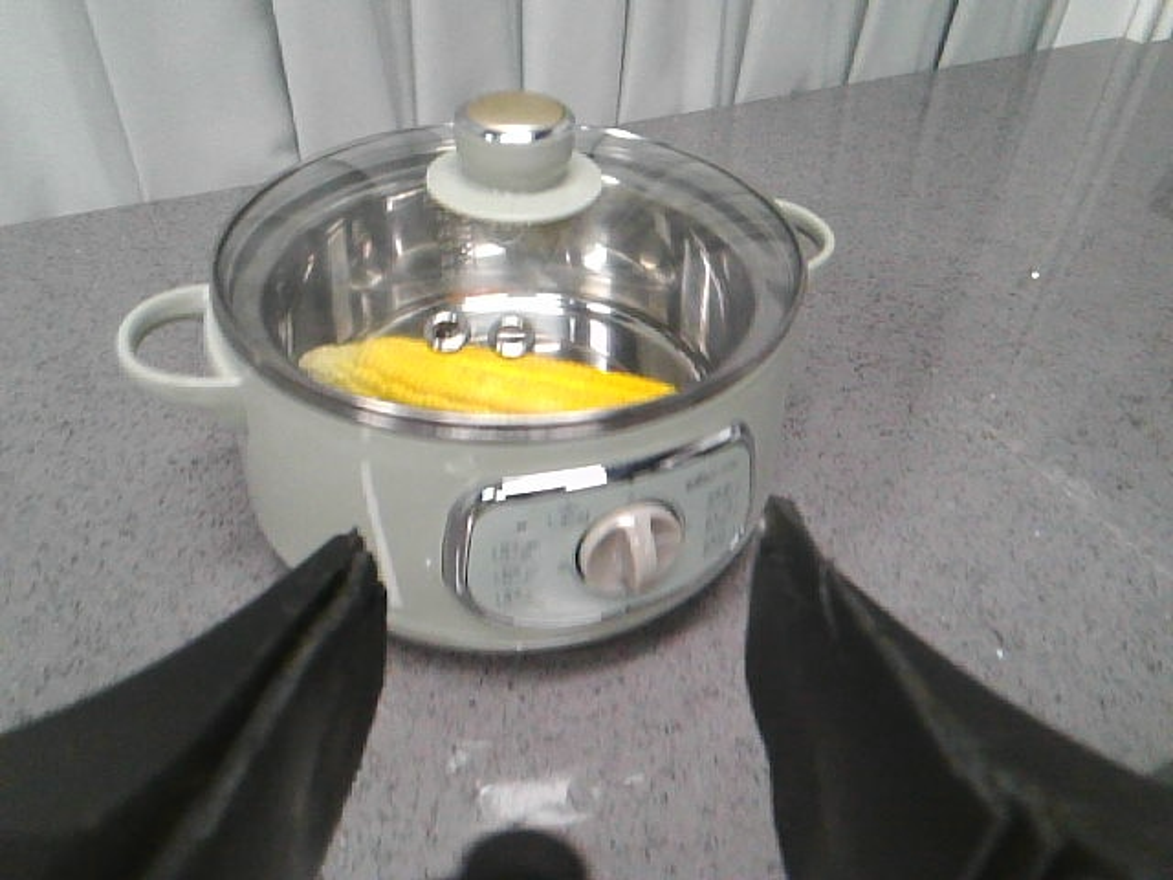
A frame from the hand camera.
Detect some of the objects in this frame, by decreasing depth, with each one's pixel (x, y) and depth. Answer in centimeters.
- yellow corn cob: [405, 371], 37.6 cm
- white electric cooking pot: [512, 226], 32.8 cm

